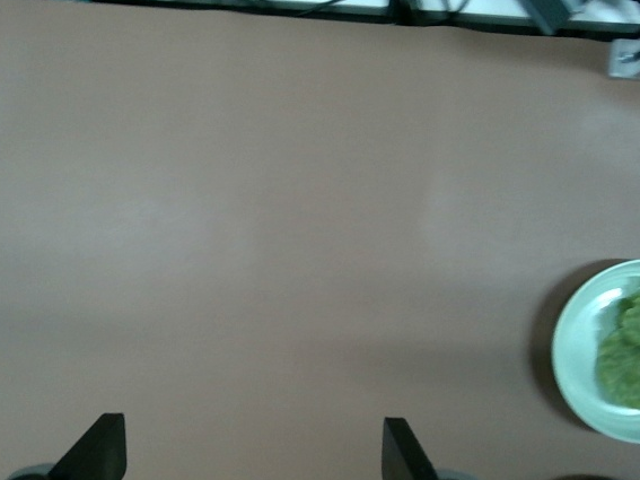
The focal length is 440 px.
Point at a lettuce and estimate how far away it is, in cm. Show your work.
Position in the image: (623, 358)
Edges: (617, 304), (617, 403)
Span in the image = 403 - 304 = 99 px
True span ≈ 10.9 cm
Depth = focal length · true span / span in the image = 440 · 10.9 / 99 = 48.4 cm
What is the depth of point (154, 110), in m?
0.495
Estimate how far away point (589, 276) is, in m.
0.485
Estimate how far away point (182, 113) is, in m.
0.494
